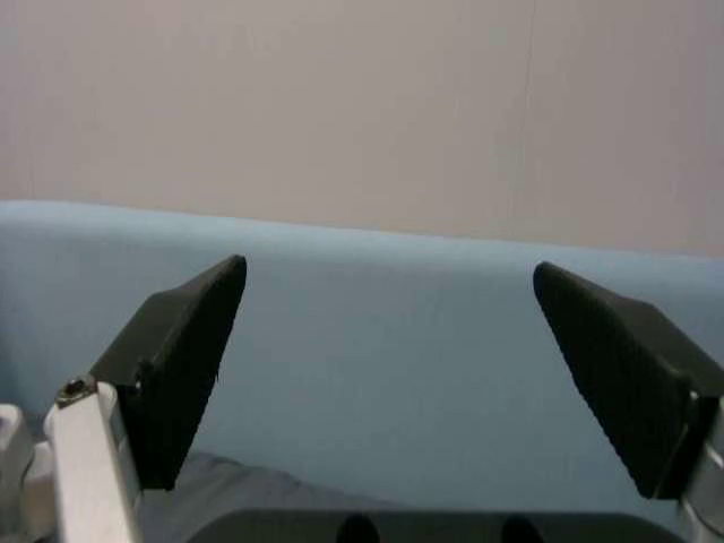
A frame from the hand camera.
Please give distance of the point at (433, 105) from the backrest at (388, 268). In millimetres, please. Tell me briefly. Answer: The distance of the point at (433, 105) from the backrest at (388, 268) is about 238 mm.
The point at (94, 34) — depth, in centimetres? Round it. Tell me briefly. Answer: The point at (94, 34) appears at a camera distance of 74 cm.
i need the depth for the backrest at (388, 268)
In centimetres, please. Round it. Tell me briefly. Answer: The distance from the camera to the backrest at (388, 268) is 64 cm.
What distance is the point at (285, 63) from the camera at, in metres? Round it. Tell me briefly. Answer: In camera coordinates, the point at (285, 63) has a depth of 0.69 m.
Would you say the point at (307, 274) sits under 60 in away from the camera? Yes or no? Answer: yes
